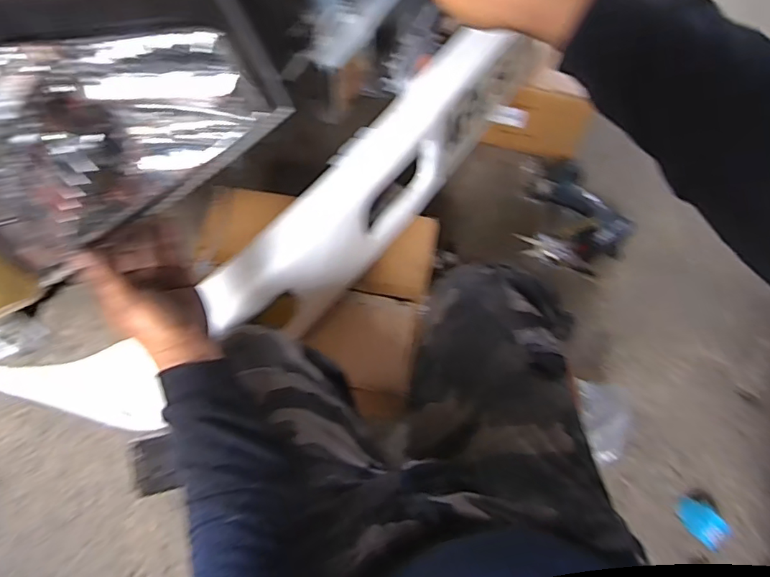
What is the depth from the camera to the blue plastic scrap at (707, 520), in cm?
85.0
